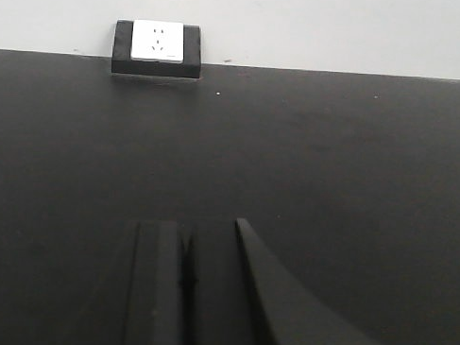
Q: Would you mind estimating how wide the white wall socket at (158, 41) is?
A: approximately 8.6 cm
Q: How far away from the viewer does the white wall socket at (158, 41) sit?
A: approximately 78.7 cm
